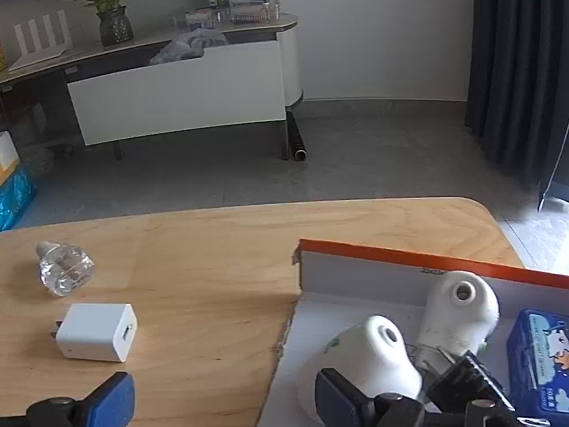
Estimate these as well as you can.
Q: State whether the orange-rimmed box at (350, 284) lies to the right or left of the blue pack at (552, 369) as seen in the image.
A: left
Q: Does moving the blue pack to where the orange-rimmed box at (350, 284) is mean moving it farther from the camera or closer to the camera?
A: farther
Q: From where the camera sits, is the blue pack farther or closer than the white charger?
A: closer
Q: Is the white charger too wide for the jaws at an opening of 20 mm?
A: yes
Q: Which way along the image's horizontal axis does the white charger need to go to meet the orange-rimmed box at (350, 284)? Reply with left or right.
A: right
Q: Which way, up or down in the image, would the blue pack have to slide to end up at the orange-rimmed box at (350, 284)?
A: up
